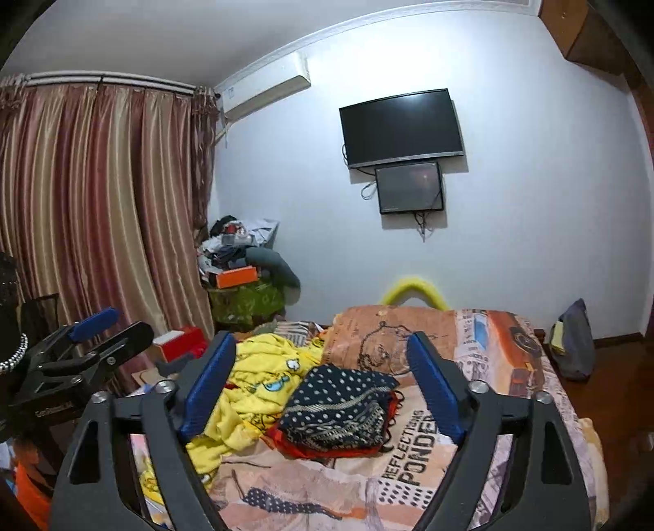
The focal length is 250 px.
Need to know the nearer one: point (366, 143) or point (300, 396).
point (300, 396)
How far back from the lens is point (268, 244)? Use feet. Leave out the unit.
6.3
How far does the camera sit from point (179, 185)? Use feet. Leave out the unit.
5.6
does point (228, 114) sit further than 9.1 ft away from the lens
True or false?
False.
